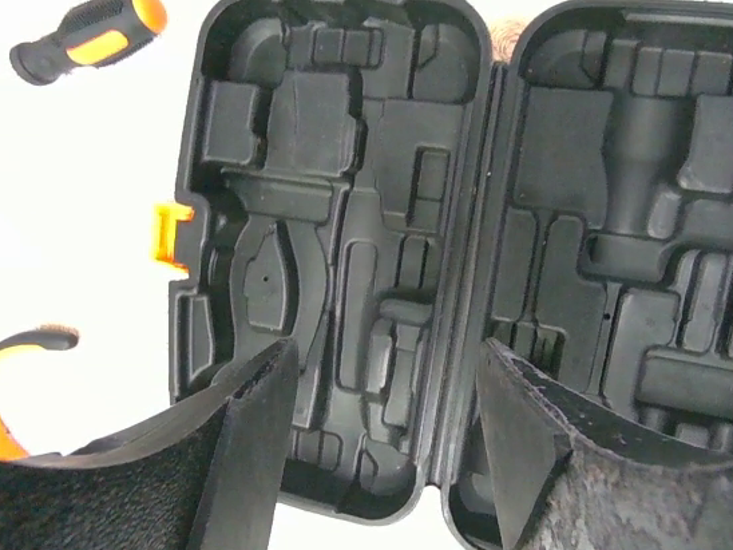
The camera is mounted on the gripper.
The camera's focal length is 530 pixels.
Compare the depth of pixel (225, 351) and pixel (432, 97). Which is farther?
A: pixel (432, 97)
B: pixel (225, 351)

B

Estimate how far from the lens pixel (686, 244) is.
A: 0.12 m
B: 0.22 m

B

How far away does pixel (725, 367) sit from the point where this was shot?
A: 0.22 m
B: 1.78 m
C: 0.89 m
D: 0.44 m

A

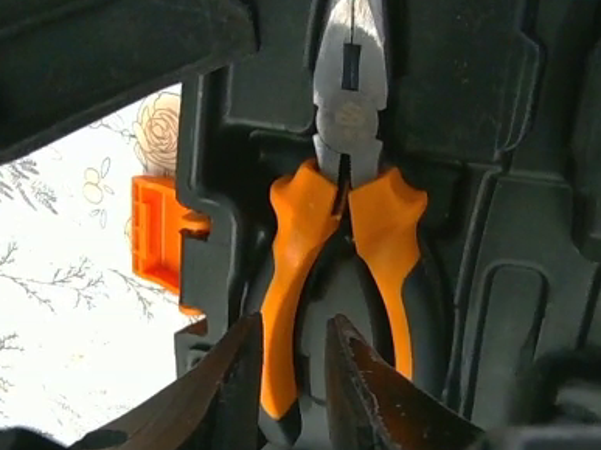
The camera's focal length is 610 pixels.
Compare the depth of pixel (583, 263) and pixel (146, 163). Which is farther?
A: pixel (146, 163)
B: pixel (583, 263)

A

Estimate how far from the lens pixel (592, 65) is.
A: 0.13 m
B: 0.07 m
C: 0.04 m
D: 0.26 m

A

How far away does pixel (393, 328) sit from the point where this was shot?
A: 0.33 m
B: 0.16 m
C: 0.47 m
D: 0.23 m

B

